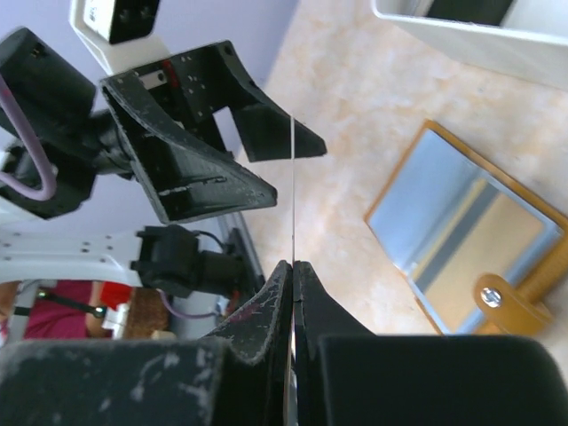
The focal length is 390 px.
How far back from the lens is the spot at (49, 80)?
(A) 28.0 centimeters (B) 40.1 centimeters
(A)
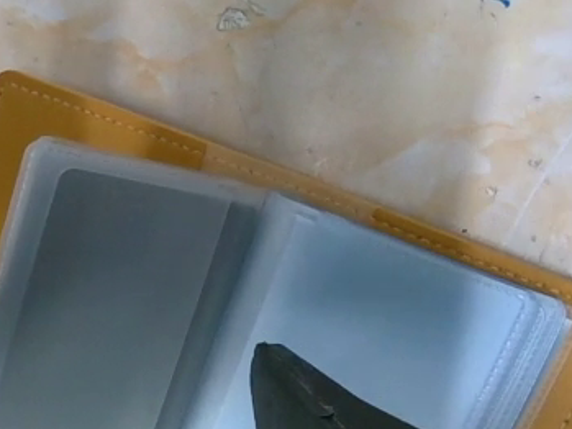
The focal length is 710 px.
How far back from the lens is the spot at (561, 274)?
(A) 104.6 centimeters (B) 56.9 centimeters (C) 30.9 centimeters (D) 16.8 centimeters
(D)
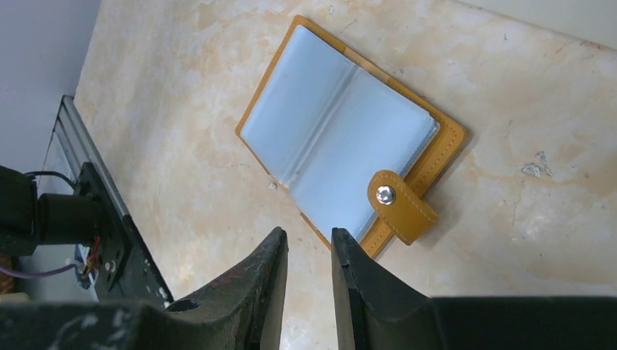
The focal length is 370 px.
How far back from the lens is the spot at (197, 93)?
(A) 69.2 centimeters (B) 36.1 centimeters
(B)
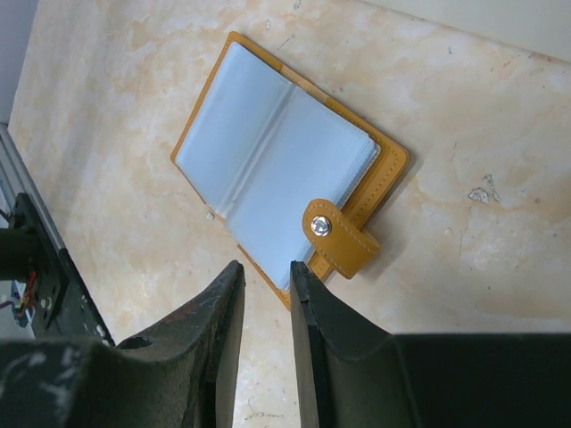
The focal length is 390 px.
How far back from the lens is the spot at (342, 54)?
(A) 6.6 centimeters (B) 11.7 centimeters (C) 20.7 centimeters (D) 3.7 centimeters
(C)
